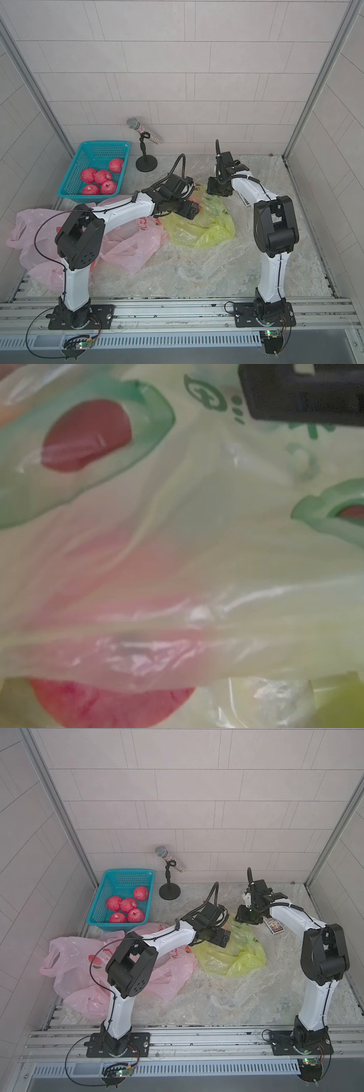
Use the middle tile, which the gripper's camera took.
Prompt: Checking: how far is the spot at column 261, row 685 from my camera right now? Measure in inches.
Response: approximately 6.7 in

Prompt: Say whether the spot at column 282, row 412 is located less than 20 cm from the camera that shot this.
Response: yes

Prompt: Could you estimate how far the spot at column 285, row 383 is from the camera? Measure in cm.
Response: approximately 10.0 cm

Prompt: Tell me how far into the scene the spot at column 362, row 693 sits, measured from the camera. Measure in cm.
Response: approximately 17.9 cm

